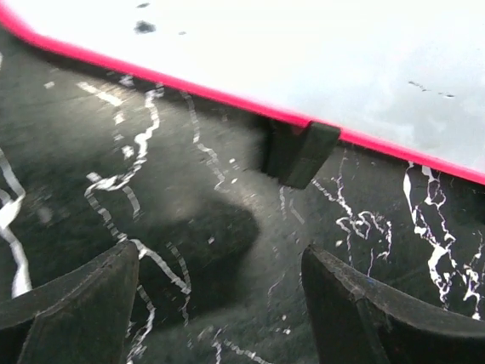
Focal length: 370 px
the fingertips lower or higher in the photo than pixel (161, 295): higher
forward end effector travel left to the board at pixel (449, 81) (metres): 0.033
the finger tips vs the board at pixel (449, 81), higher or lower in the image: lower
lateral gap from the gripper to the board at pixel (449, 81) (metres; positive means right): +0.081
